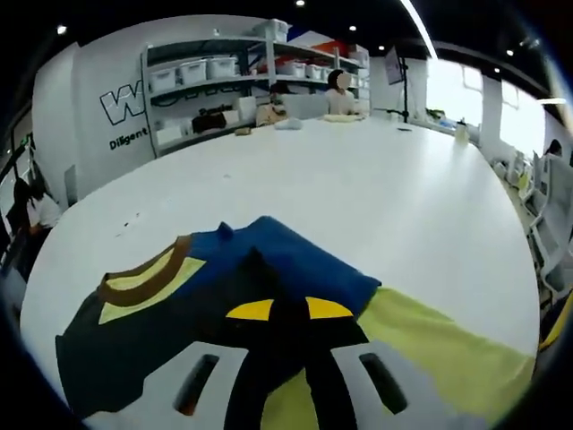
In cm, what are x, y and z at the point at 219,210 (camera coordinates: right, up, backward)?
(-10.3, 0.7, -26.3)

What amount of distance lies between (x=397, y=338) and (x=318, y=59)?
12.964ft

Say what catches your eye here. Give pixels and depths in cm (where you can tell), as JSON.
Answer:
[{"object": "yellow-green template sheet", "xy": [430, 340], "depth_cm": 9.0}, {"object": "white table", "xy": [358, 179], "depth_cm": 32.0}, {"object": "person", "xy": [338, 94]}]

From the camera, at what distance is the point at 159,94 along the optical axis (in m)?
1.19

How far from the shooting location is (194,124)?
1.63m

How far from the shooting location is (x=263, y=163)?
16.58 inches

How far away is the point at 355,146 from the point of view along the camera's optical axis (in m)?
0.52

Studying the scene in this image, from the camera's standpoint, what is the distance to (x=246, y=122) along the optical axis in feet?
6.67

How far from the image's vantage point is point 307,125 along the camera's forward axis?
36.34 inches

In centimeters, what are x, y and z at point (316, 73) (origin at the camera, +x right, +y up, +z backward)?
(41.0, 225.4, -241.4)

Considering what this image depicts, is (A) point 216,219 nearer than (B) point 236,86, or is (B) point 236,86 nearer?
(A) point 216,219

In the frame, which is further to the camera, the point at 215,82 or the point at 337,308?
the point at 215,82

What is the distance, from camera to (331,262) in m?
0.16

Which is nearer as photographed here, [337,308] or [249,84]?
[337,308]

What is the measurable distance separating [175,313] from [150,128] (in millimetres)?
1890

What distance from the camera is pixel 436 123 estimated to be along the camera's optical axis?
2362mm

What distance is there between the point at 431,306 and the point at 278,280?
135mm

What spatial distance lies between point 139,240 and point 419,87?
5.89 m
